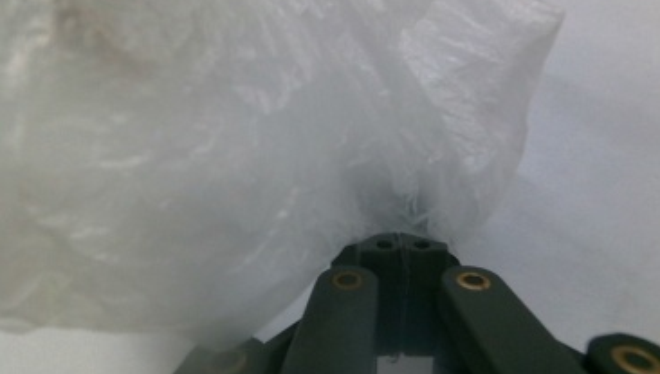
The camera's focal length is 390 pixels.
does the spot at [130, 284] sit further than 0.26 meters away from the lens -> no
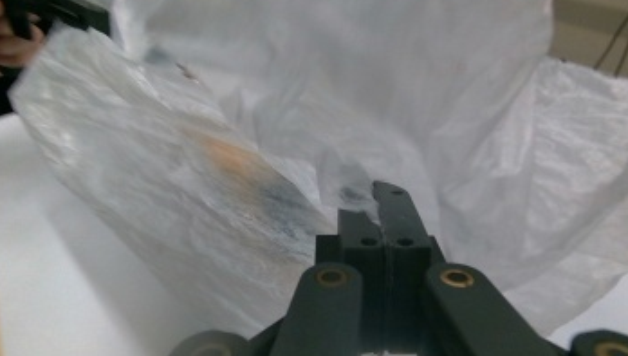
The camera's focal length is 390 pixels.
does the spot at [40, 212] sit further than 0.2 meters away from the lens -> yes
